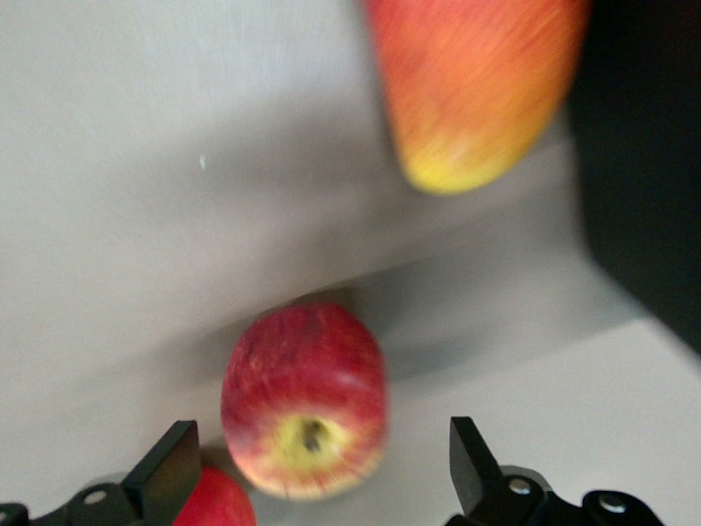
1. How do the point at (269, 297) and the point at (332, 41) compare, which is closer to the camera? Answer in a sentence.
The nearer one is the point at (332, 41).
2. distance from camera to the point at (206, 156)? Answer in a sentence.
Its depth is about 16.9 cm.
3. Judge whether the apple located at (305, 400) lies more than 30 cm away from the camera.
no
